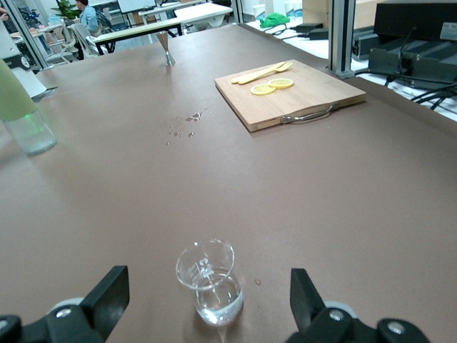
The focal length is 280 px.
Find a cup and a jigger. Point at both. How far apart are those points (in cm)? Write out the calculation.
Cup: at (205, 264), depth ≈ 28.7 cm
Jigger: at (162, 36), depth ≈ 103.6 cm
Difference across the image ≈ 65.3 cm
Depth difference = 103.6 - 28.7 = 74.9 cm
Total distance = √(difference across the image² + depth difference²) = √(65.3² + 74.9²) = 99.4 cm
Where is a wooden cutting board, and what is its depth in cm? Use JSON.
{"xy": [316, 89], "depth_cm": 57.5}
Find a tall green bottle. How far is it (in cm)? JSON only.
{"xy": [21, 118], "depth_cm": 57.0}
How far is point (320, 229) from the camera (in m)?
0.30
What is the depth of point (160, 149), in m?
0.52
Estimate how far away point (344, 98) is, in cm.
51.8
